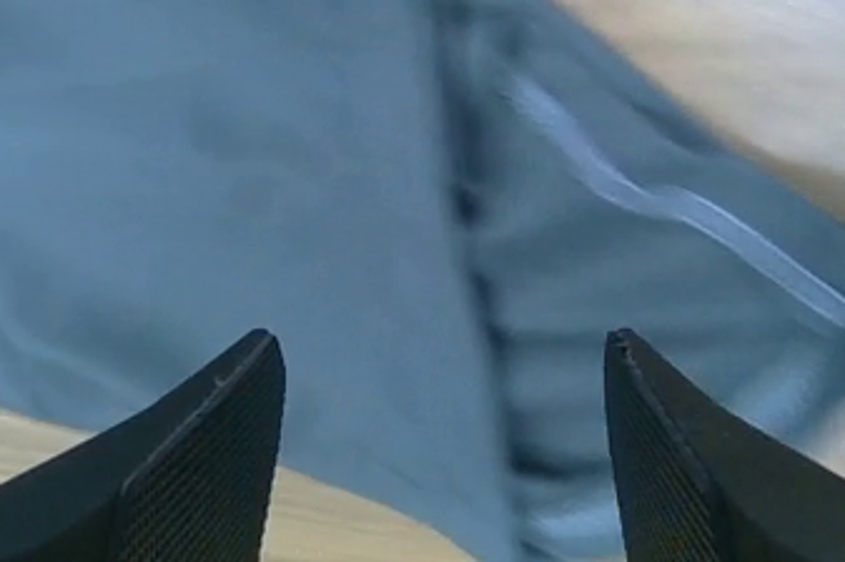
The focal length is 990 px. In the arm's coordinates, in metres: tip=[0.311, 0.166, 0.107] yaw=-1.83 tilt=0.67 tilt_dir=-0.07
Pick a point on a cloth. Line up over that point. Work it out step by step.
Cloth: pixel (89, 63)
Going straight down, the gripper lands at: (502, 232)
Error right in the picture ~ -0.094 m
Error up in the picture ~ 0.038 m
Picture right, in the arm's axes = (cos(yaw), sin(yaw)) = (cos(-1.83), sin(-1.83)) = (-0.256, -0.967)
Picture up, in the arm's axes = (-sin(yaw), cos(yaw)) = (0.967, -0.256)
Move = error right * picture right + error up * picture up = -0.094 * (-0.256, -0.967) + 0.038 * (0.967, -0.256) = (0.061, 0.081) m
New position = tip + move = (0.311, 0.166) + (0.061, 0.081) = (0.372, 0.247) m
Length of the move = sqrt(0.061**2 + 0.081**2) = 0.101 m
Lined up before moving (within 0.02 m)? 0.101 >= 0.02, so no
